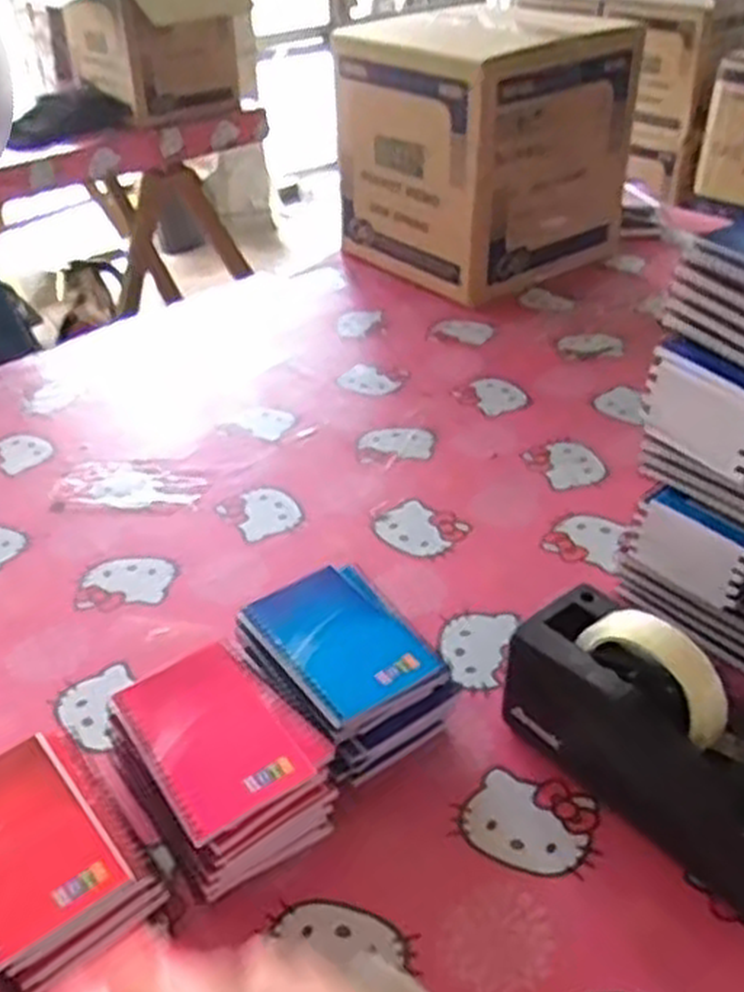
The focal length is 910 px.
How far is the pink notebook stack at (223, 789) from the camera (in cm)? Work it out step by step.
Edges: (169, 666), (288, 860)
True span ≈ 14.8 cm
Span in the image = sqrt((288 - 169)^2 + (860 - 666)^2) = 228 px
Depth = focal length * true span / span in the image = 910 * 14.8 / 228 = 59.1 cm
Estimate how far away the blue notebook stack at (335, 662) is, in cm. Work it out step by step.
Edges: (281, 587), (407, 754)
True span ≈ 14.8 cm
Span in the image = sqrt((407 - 281)^2 + (754 - 587)^2) = 209 px
Depth = focal length * true span / span in the image = 910 * 14.8 / 209 = 64.4 cm
